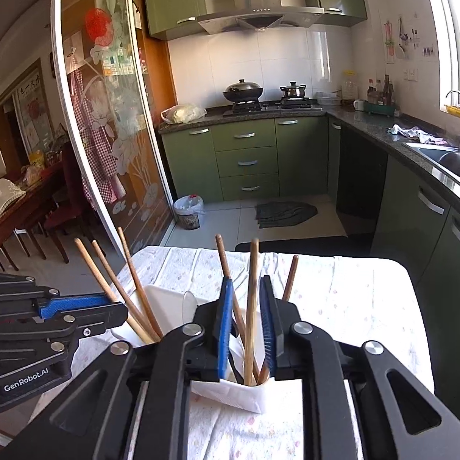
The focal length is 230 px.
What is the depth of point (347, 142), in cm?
118.5
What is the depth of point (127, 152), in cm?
125.0
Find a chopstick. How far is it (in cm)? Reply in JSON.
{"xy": [144, 304], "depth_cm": 19.5}
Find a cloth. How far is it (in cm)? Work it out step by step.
Position in the image: (277, 213)
Edges: (255, 215), (317, 211)
Size in the image = sqrt((317 - 255)^2 + (215 - 211)^2) = 62 px
Real size ≈ 50.3 cm
Distance = focal length * real size / size in the image = 230 * 50.3 / 62 = 186.6 cm
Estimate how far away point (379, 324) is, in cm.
28.7
